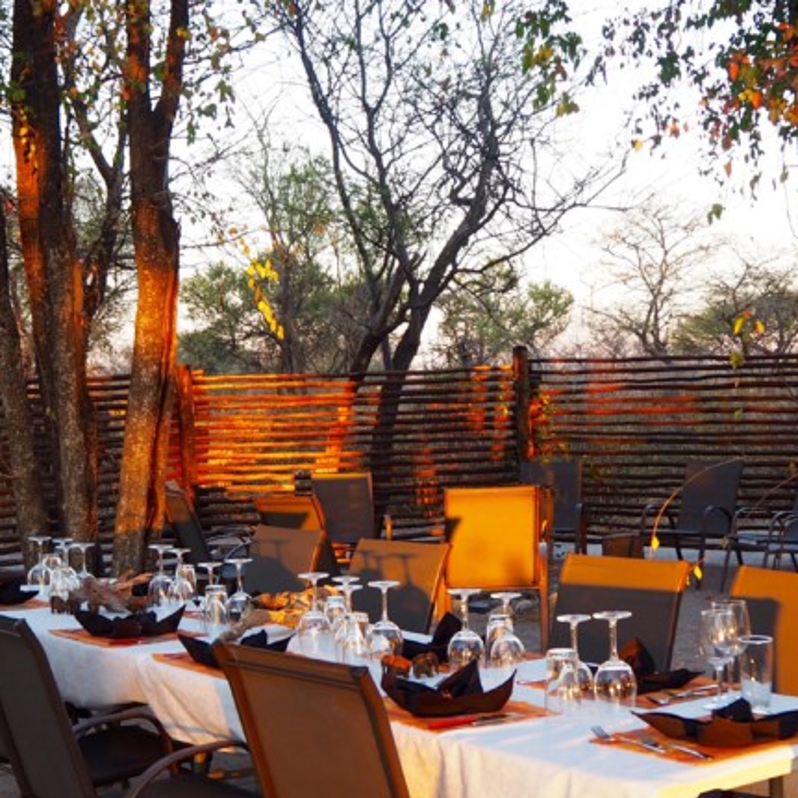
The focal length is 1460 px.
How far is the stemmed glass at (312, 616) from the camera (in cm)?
419.9
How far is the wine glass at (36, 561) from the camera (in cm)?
614.8
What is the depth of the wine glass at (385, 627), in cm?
432.2
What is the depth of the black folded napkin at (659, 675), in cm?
389.3
